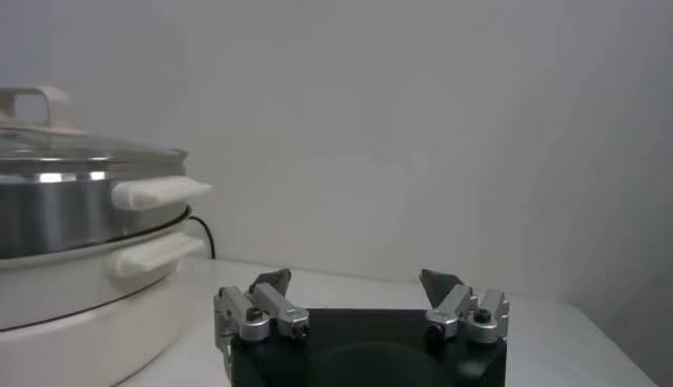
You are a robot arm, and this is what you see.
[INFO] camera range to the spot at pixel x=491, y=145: 21.6 inches
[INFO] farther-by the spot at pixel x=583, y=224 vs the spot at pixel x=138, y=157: 8.9 inches
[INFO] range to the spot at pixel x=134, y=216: 12.3 inches
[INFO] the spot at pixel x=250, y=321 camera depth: 5.7 inches
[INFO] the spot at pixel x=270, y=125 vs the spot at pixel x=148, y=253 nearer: the spot at pixel x=148, y=253
